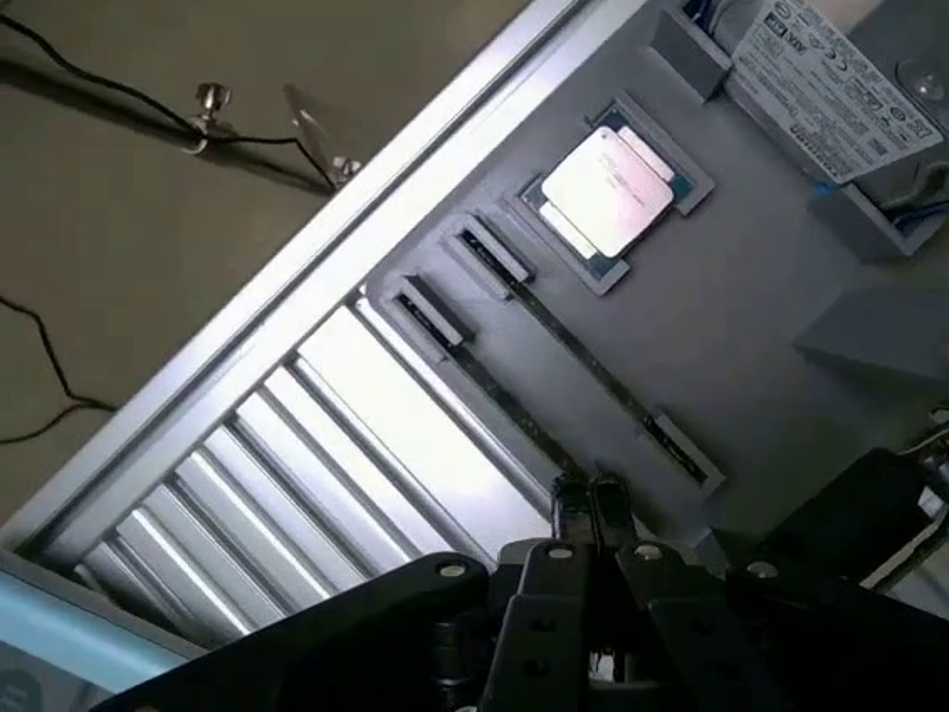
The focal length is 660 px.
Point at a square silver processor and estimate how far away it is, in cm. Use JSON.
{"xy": [608, 192], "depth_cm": 26.0}
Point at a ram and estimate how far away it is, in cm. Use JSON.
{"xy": [506, 400], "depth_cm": 27.4}
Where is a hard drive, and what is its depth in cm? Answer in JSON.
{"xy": [874, 57], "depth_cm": 16.9}
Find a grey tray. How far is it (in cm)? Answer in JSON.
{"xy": [739, 328], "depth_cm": 27.0}
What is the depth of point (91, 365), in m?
1.183
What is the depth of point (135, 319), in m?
1.176
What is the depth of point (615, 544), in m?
0.124
